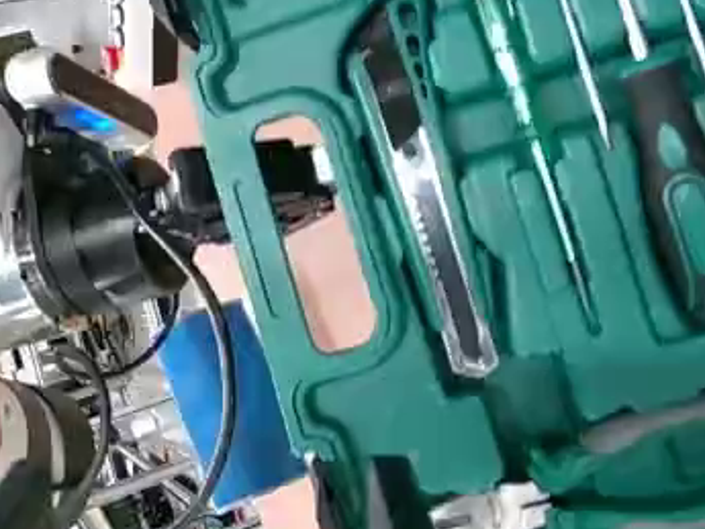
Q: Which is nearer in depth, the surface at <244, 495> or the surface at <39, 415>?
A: surface at <39, 415>
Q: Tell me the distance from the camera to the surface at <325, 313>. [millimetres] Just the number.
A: 862
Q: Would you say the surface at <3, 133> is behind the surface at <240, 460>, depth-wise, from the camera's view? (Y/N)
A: N.
